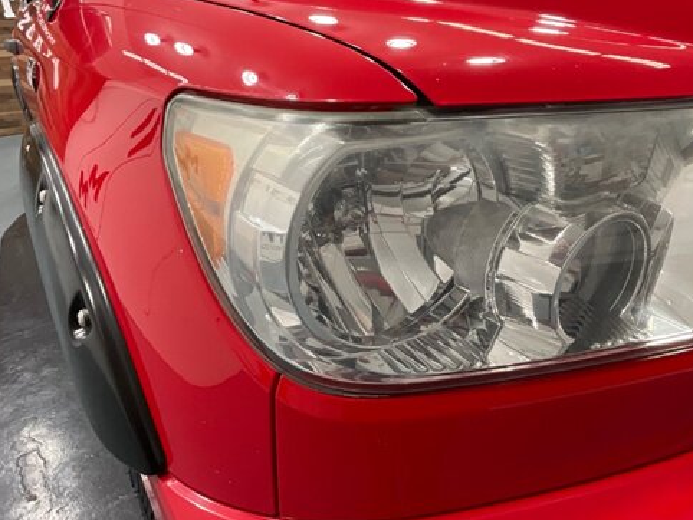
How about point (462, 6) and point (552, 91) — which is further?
point (462, 6)

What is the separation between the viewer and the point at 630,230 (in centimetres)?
43

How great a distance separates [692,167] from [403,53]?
10.2 inches

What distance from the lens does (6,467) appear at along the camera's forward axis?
1.47 meters

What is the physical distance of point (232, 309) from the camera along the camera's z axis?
444 mm

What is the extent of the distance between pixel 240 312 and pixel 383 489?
0.18 meters

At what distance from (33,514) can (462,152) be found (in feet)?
4.53

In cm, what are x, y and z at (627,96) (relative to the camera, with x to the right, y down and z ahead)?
(22, -13, 39)

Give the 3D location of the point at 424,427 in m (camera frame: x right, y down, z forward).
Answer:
(0.06, 0.13, 0.43)

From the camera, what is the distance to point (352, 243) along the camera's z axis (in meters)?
0.42

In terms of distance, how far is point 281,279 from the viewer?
418mm

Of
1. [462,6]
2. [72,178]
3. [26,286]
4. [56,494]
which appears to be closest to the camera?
[462,6]

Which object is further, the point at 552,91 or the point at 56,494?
the point at 56,494

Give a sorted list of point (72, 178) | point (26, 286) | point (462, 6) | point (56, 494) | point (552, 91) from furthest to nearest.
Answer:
point (26, 286), point (56, 494), point (72, 178), point (462, 6), point (552, 91)

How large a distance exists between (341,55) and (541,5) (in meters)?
0.20

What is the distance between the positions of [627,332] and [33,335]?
2095mm

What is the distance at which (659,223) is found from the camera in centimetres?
43

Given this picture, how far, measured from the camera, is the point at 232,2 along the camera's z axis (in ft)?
1.75

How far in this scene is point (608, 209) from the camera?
42 centimetres

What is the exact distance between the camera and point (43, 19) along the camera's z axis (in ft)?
3.54

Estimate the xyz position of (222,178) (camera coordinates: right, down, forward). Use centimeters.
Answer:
(-10, -7, 43)

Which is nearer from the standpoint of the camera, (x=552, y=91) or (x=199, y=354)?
(x=552, y=91)

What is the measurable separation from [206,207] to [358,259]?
0.45 feet
